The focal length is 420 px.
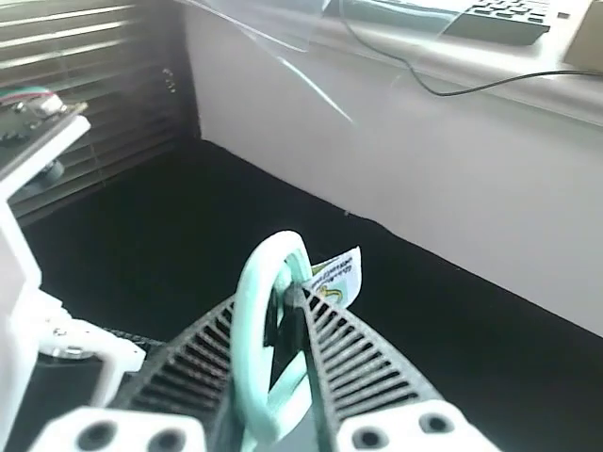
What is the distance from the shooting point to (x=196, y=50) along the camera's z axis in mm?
728

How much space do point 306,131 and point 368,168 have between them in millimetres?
119

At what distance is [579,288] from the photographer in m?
0.469

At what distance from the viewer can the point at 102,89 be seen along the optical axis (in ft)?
2.308

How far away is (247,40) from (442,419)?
0.632 meters

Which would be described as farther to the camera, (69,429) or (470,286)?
(470,286)

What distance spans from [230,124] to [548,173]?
543mm

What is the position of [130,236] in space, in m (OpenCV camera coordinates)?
(-0.282, 0.017, 0.659)

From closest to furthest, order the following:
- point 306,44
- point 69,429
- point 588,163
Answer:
point 69,429
point 588,163
point 306,44

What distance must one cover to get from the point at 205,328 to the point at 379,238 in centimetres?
54.2

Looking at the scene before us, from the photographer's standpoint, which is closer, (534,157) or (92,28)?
(534,157)

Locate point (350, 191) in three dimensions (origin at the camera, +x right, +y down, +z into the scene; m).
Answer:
(0.056, -0.052, 0.640)

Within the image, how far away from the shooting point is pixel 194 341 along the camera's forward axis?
103mm

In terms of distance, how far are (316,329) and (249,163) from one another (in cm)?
72.3

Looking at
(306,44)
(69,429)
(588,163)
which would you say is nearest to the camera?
(69,429)

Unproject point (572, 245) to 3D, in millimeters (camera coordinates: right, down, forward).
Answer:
(270, 20, 443)

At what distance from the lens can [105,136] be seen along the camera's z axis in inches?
29.14

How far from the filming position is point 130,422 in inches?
2.84

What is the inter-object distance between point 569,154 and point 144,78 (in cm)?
67.7

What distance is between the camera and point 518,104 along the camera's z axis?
395 millimetres

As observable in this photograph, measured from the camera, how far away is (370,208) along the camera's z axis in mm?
628

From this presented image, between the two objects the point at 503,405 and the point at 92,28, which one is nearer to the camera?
the point at 503,405

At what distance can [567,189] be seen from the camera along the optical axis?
412mm
